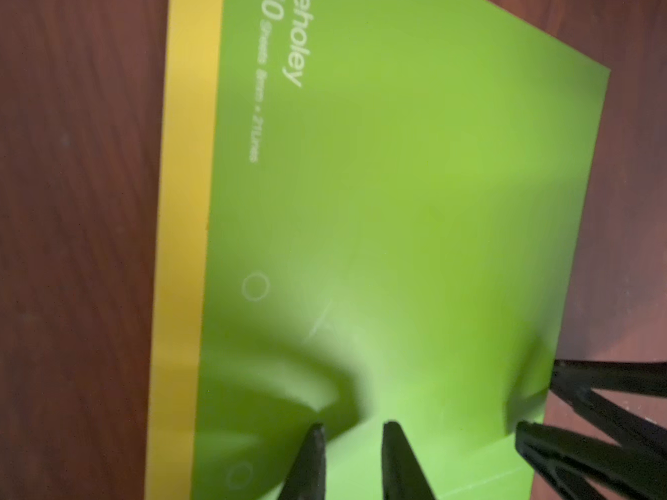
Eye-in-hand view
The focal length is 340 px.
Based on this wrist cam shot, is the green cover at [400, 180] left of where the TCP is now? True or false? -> False
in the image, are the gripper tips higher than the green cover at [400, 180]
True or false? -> False.
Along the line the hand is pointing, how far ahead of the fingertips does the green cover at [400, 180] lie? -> The green cover at [400, 180] is 3.4 cm ahead.
